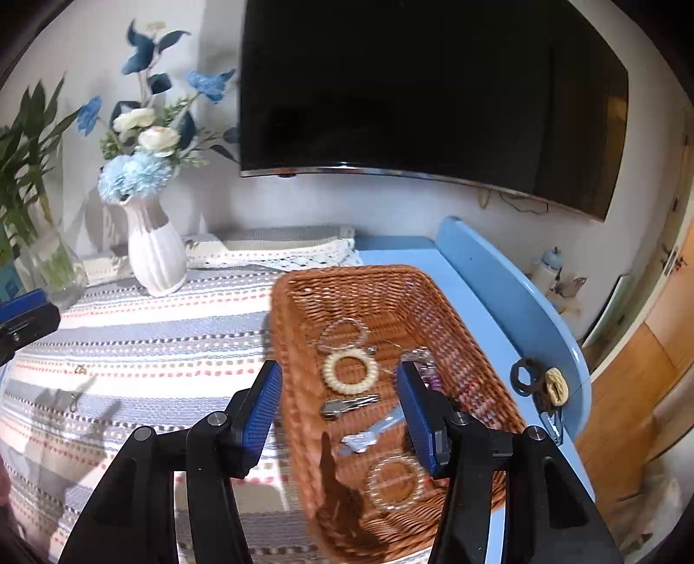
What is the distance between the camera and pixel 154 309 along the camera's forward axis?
337mm

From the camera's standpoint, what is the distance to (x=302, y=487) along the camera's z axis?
13.8cm

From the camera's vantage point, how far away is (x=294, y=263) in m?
0.428

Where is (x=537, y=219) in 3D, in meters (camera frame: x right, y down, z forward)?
(0.538, -0.214, 0.571)

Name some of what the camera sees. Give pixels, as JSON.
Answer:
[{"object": "pearl bracelet", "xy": [350, 372]}]

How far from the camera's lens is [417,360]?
0.273 metres

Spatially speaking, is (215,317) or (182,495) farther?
(215,317)

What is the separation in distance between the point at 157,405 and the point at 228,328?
13.8 centimetres

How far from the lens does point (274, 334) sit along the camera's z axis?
238 mm

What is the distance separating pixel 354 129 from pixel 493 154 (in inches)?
9.47

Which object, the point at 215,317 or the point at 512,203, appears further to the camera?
the point at 512,203

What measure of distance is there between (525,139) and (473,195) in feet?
0.612

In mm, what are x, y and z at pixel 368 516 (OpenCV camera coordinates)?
(22, 175, 161)

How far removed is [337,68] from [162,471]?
15.13 inches

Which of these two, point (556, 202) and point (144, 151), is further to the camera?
point (556, 202)

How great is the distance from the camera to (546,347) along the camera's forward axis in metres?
0.270

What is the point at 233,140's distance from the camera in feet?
1.098

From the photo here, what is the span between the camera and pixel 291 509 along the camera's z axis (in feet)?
0.561
